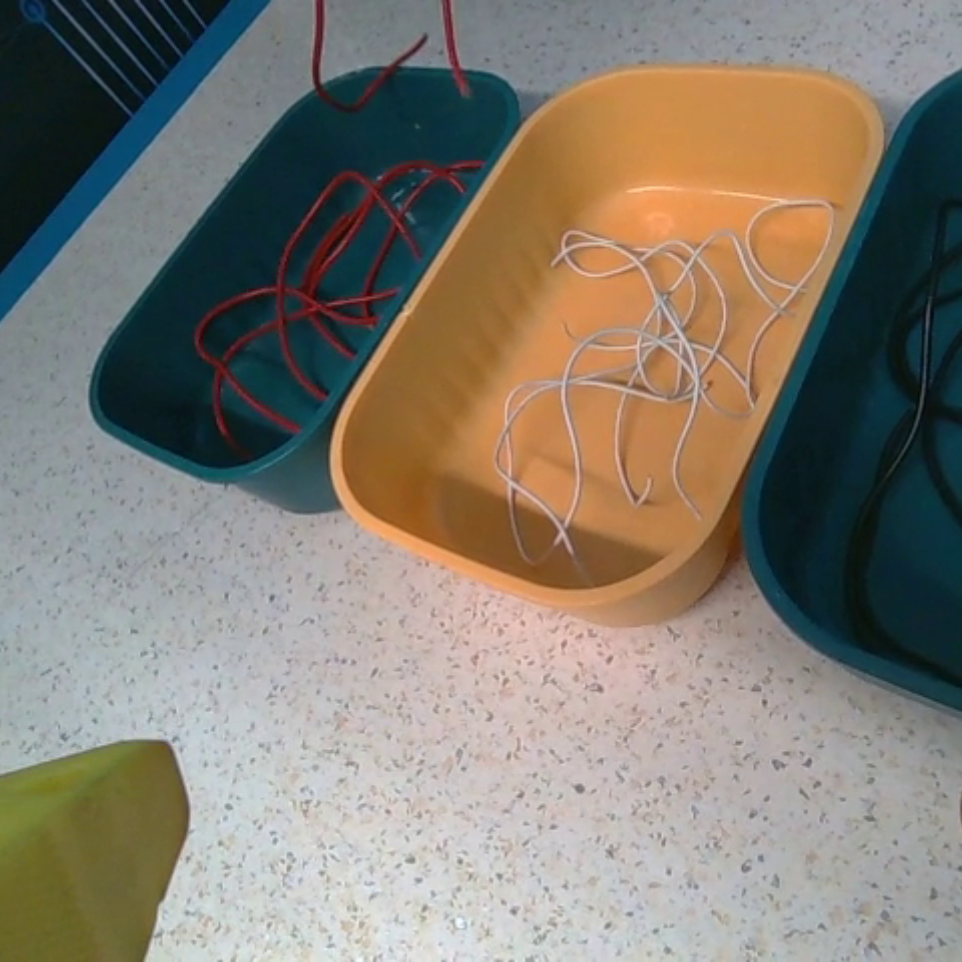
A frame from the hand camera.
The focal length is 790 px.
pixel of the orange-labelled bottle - Not visible
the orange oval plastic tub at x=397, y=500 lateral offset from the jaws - Left by 7.1 centimeters
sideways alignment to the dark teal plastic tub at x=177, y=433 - Left by 20.6 centimeters
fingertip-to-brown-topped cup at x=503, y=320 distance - Can't see any brown-topped cup
